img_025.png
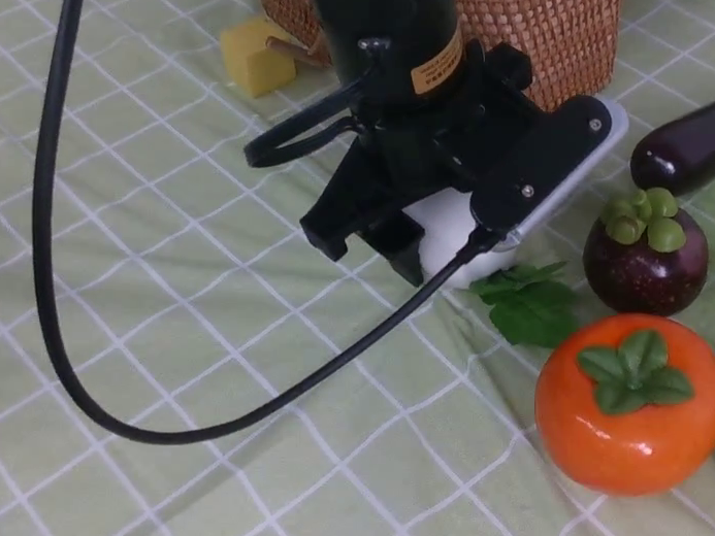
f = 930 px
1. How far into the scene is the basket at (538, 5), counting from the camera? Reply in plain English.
Maybe 51.2 cm.
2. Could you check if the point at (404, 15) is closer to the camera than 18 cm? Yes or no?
no
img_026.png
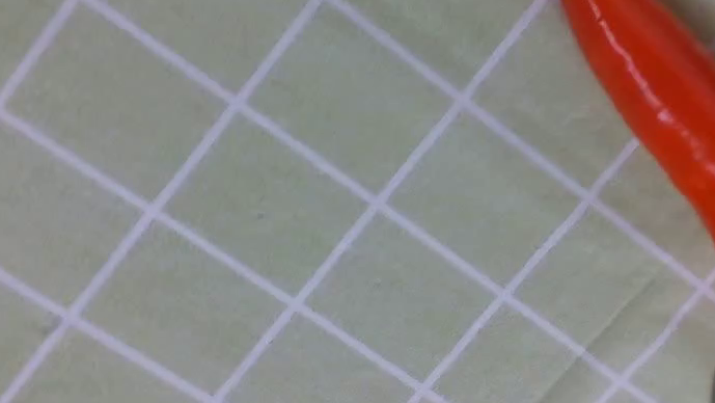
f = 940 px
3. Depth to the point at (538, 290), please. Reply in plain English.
Approximately 28.3 cm.
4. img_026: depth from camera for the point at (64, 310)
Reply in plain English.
Roughly 27.9 cm from the viewpoint.
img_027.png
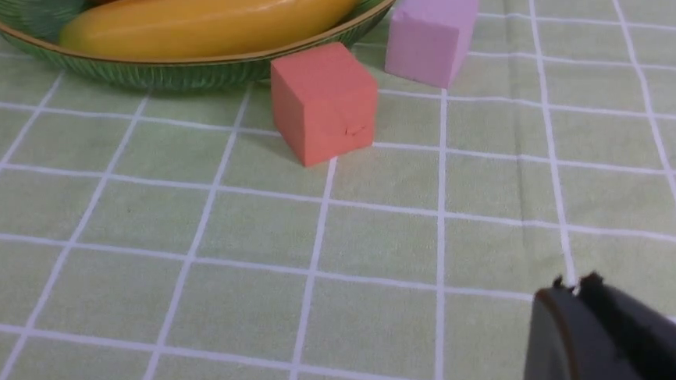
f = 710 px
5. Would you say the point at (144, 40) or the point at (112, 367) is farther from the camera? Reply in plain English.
The point at (144, 40) is further.
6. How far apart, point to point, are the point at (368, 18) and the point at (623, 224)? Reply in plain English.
About 14.0 cm, straight-line.
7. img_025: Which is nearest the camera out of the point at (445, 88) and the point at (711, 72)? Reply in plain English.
Going with the point at (445, 88).
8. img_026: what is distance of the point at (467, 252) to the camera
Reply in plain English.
Roughly 28.0 cm from the viewpoint.
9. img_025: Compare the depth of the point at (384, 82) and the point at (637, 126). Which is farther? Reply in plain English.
The point at (637, 126) is farther.
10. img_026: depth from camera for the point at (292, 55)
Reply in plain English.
Looks like 26.4 cm.
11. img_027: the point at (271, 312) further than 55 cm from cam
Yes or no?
no
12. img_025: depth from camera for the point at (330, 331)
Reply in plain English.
It's roughly 50.3 cm from the lens.
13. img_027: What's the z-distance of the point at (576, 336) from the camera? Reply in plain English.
9.5 cm, roughly.
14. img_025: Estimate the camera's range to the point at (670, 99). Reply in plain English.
61.3 cm, roughly.
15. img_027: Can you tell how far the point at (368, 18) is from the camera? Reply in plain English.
Around 32.6 cm.
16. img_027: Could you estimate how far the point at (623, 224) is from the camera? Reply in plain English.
Roughly 29.3 cm from the viewpoint.
